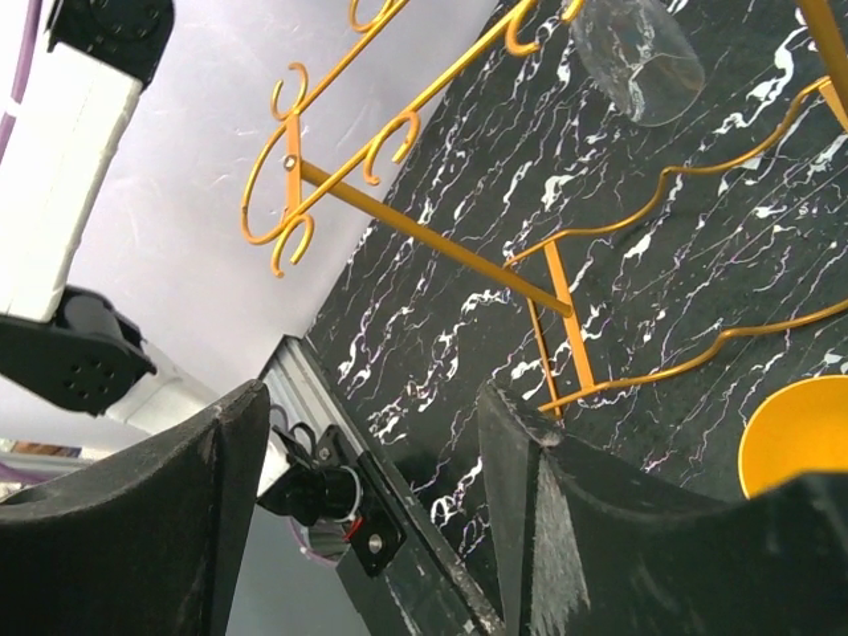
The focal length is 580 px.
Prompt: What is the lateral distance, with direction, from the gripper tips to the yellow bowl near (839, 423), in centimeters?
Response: 23.0 centimeters right.

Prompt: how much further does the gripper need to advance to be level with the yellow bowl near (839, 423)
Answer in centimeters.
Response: About 6.0 centimeters, forward only.

